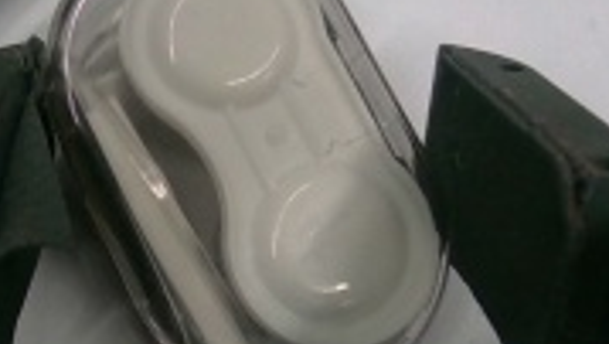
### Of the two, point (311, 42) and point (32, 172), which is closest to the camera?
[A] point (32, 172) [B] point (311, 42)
[A] point (32, 172)

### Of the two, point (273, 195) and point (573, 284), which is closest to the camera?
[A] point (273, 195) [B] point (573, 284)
[B] point (573, 284)

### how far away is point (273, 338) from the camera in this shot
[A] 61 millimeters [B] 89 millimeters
[B] 89 millimeters

